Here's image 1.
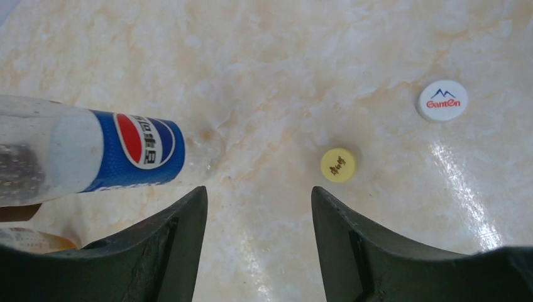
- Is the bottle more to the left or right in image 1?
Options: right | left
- left
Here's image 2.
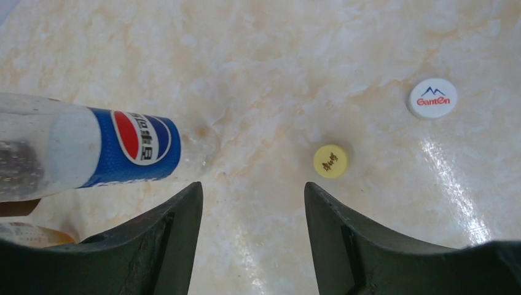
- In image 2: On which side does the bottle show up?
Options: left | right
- left
